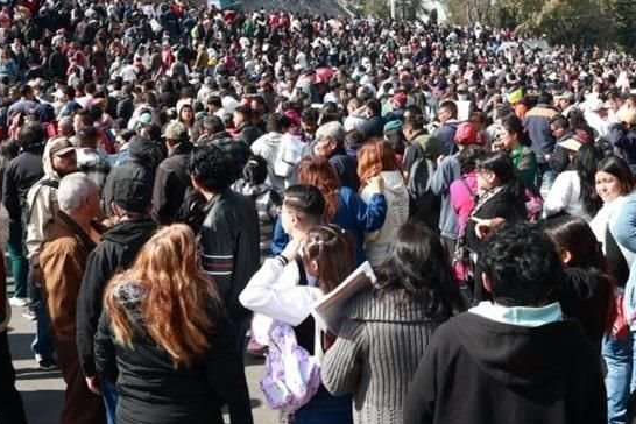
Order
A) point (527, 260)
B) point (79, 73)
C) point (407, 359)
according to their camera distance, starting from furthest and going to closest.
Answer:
point (79, 73) > point (407, 359) > point (527, 260)

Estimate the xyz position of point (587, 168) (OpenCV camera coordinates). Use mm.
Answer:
(1944, -314, 6252)

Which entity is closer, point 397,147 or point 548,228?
point 548,228

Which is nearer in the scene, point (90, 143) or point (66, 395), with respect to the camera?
point (66, 395)

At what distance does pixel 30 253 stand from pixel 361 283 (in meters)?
3.36

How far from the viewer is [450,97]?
13522 mm

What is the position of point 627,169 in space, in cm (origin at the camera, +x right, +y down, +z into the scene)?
(176, -24, 492)

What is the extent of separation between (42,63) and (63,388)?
1364 cm

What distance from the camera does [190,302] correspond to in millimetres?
3417

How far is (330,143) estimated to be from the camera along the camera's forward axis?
7.23 m

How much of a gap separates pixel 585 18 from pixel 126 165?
6160 cm

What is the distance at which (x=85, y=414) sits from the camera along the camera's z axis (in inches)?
189

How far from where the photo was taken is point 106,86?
13609 mm

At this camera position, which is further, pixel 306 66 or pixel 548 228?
pixel 306 66

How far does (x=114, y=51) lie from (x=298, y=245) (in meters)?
17.5

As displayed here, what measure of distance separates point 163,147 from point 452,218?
10.6 ft

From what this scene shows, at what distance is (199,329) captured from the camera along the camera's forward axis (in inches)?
136

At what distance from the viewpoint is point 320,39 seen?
29.5 m

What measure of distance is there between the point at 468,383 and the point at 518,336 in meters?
0.22

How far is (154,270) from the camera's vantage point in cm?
344

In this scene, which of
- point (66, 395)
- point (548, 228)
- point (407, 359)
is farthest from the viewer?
point (66, 395)

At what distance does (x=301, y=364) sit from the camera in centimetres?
351

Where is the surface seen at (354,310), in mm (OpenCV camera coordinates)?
(134, 354, 3191)
